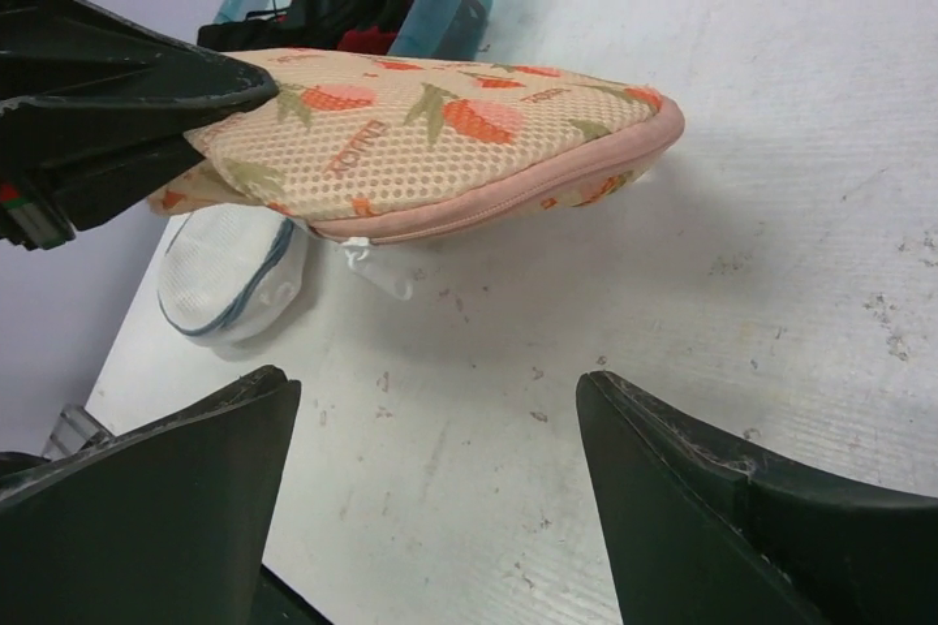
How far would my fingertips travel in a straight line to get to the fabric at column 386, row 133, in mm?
69 mm

